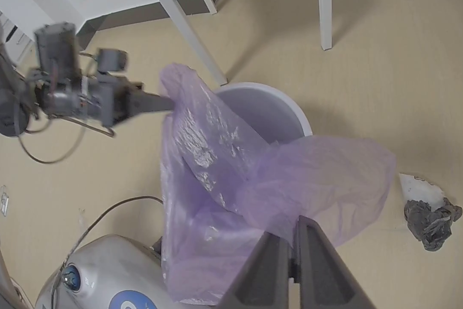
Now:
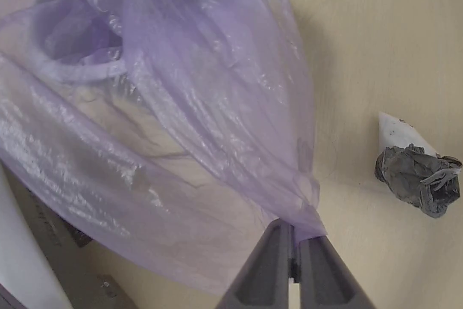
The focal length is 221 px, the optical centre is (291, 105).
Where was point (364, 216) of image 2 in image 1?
[403, 250]
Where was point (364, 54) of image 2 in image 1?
[380, 129]
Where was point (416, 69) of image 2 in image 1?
[423, 126]
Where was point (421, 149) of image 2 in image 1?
[426, 204]
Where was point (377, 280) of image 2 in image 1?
[422, 293]
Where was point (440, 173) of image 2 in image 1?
[434, 224]
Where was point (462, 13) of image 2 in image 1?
[455, 51]
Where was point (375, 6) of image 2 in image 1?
[380, 81]
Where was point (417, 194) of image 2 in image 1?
[422, 239]
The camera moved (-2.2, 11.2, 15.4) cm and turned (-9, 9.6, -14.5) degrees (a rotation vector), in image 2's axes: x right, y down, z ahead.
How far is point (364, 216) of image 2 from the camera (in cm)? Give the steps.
Same point in image 1: (403, 250)
Lens distortion: too large to triangulate
Depth ≈ 31.3 cm
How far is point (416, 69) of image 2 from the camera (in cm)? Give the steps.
Same point in image 1: (423, 126)
Lens distortion: too large to triangulate
Depth ≈ 40.9 cm
